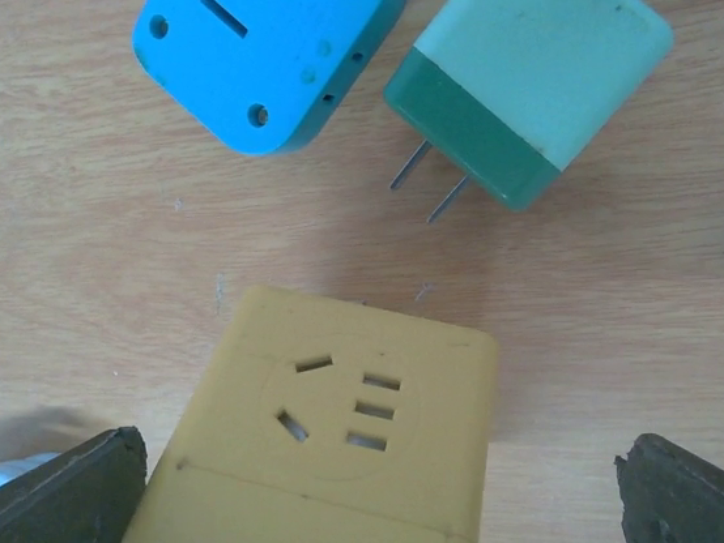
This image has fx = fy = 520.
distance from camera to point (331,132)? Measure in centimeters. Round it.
approx. 14 centimeters

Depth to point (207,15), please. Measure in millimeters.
approx. 131 millimeters

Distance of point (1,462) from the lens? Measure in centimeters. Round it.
approx. 21 centimeters

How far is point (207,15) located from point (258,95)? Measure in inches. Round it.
approx. 1 inch

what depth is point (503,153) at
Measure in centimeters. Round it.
approx. 11 centimeters

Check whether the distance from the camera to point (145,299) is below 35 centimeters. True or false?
true

